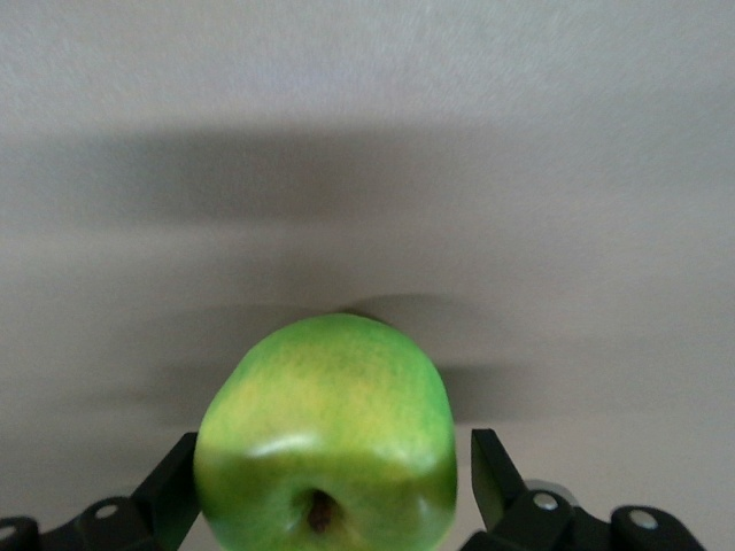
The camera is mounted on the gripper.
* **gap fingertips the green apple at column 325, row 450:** 0.05 meters
